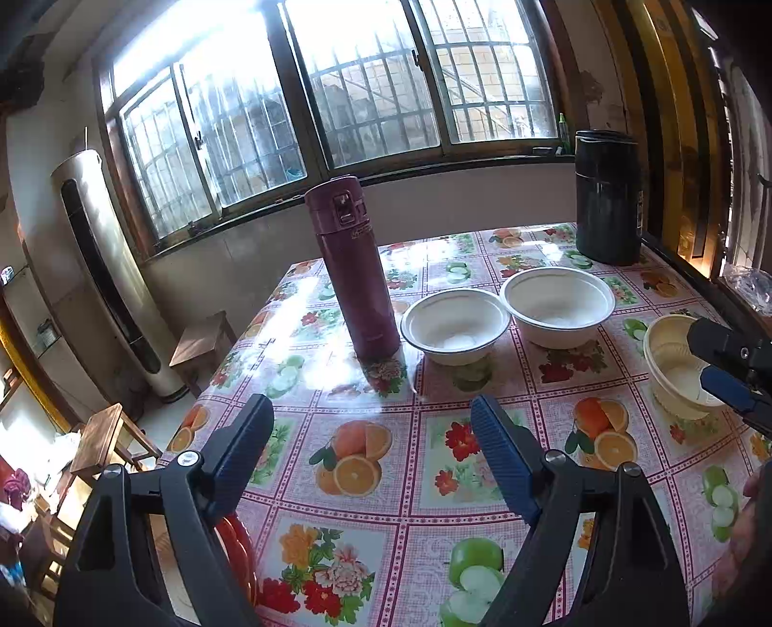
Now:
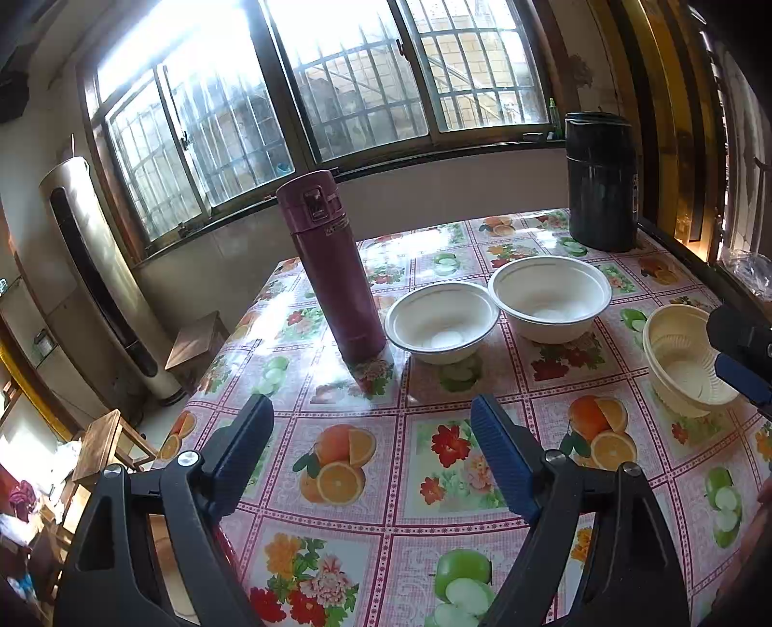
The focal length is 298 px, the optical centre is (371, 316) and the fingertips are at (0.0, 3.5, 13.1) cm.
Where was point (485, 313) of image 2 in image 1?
[496, 319]
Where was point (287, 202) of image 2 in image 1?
[316, 204]
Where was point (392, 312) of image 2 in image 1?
[408, 315]
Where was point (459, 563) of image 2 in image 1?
[472, 551]
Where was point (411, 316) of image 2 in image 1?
[426, 319]
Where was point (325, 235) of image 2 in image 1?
[351, 238]
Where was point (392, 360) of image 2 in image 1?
[405, 361]
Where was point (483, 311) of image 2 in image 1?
[495, 316]
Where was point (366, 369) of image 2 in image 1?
[381, 368]
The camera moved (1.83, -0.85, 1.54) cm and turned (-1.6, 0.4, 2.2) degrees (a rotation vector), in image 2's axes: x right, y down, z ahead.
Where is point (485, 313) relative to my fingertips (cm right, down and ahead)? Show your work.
Match in image 1: (496, 319)
Lens distortion: small
Without the rotation = (496, 319) rotated by (1.6, -0.4, -2.2) degrees = (493, 306)
Parallax in x = 493 - 485 = 8 px, too small to triangulate
Depth by eye: about 32.7 cm
Right of the camera: about 13.2 cm
Down from the camera: about -0.3 cm
Offset = (right, down, depth) - fingertips = (13.2, -0.3, 32.7) - (0.0, 3.5, 13.1) = (13.2, -3.8, 19.6) cm
Would closing now pinch that exact spot? no
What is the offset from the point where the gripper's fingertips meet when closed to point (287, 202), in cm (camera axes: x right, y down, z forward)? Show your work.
Match in image 1: (316, 204)
Lens distortion: too large to triangulate
Depth by eye: about 26.1 cm
Right of the camera: about -7.9 cm
Down from the camera: about -10.8 cm
Offset = (right, down, depth) - fingertips = (-7.9, -10.8, 26.1) - (0.0, 3.5, 13.1) = (-7.9, -14.3, 13.0) cm
Would closing now pinch that exact spot? no
